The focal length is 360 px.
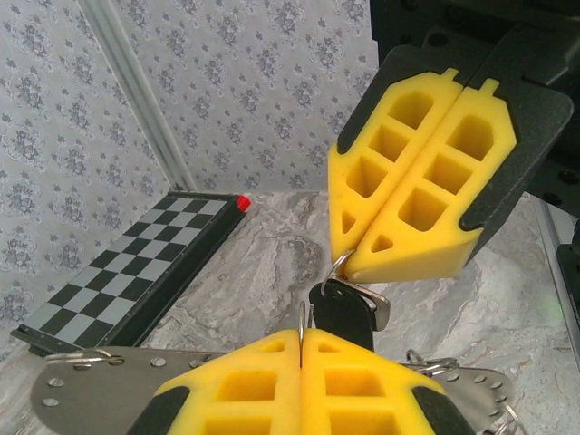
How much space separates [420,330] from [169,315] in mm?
340

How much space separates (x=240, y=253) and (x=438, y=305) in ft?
1.023

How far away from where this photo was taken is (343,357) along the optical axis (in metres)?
0.074

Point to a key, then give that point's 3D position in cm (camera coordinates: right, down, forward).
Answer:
(343, 315), at (1.6, 3.2, 11.7)

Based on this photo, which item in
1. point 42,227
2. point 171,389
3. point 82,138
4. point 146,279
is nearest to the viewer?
point 171,389

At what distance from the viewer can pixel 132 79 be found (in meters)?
0.740

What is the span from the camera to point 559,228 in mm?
471

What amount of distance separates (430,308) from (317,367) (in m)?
0.392

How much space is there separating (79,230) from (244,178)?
356mm

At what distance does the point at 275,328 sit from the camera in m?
0.450

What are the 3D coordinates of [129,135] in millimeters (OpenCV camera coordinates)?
(-357, -179, 764)

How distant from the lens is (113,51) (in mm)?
706

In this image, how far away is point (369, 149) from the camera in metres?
0.107

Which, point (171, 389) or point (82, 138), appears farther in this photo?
point (82, 138)

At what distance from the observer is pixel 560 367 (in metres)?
0.336

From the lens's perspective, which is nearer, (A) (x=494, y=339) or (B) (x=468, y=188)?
(B) (x=468, y=188)

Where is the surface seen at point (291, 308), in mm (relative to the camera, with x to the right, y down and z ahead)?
(-4, 119, 470)

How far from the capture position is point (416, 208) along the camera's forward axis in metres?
0.105
